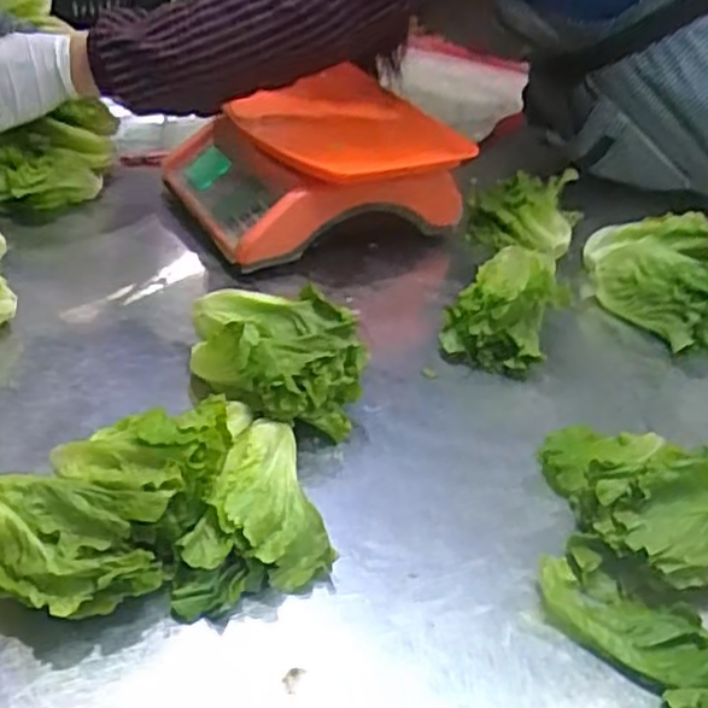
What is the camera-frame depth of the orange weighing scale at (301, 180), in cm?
98.5
